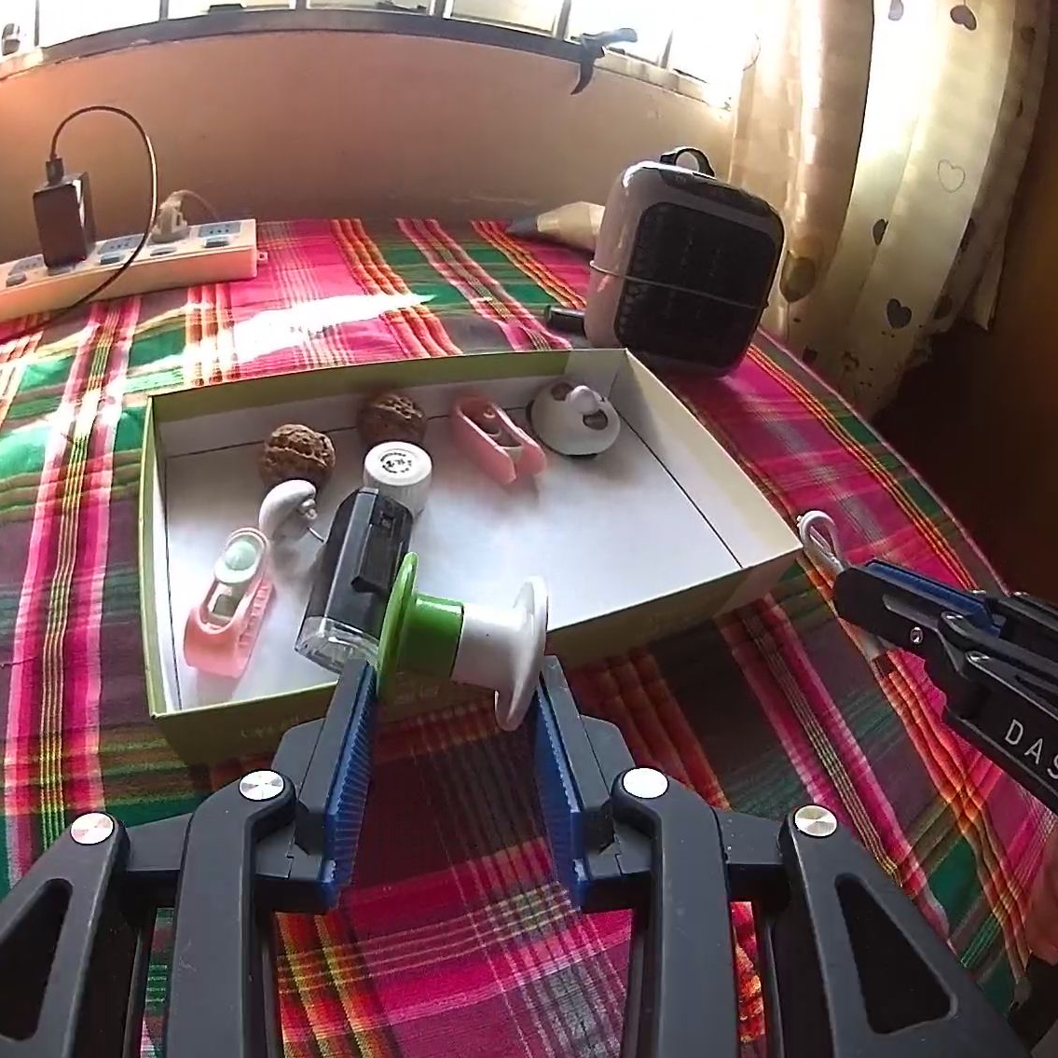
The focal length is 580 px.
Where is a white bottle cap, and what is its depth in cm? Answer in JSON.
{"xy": [399, 470], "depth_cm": 22.2}
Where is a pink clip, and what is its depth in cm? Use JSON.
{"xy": [497, 445], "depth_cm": 24.4}
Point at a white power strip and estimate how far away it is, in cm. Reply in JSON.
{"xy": [212, 251], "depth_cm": 35.1}
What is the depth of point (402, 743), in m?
0.169
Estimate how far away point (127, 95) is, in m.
0.369
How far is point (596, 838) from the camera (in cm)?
7.1
